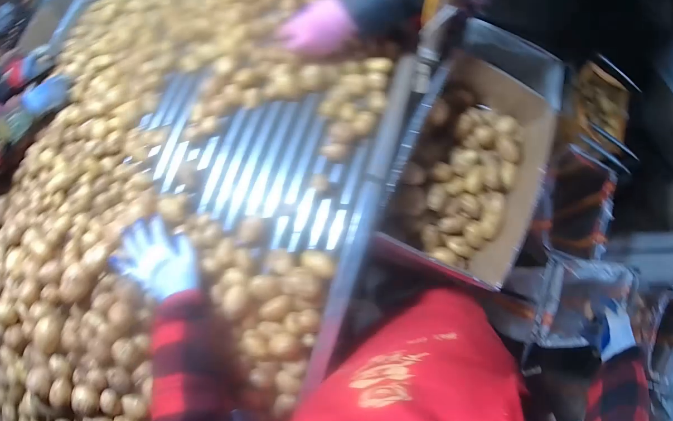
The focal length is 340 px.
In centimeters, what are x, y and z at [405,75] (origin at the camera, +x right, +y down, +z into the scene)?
(12.5, -24.6, 58.5)

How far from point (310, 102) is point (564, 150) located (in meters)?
0.61

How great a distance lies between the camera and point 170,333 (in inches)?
15.43

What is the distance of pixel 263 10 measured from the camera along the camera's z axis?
63.7cm

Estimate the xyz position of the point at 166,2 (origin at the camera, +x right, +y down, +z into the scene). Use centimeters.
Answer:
(-41.8, -49.3, 63.9)

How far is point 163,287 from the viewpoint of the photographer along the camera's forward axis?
46.6 centimetres

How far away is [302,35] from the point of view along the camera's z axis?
53.7 cm

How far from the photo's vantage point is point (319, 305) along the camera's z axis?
1.594ft

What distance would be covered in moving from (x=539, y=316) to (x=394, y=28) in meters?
0.63

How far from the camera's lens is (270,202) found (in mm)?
591

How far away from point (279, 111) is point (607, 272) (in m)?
0.80

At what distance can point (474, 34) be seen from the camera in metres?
0.72

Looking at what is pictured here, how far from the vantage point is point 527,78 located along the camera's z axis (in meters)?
0.68

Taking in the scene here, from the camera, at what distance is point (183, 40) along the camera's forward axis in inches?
24.57

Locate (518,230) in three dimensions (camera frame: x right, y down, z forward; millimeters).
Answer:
(337, 41, 574)
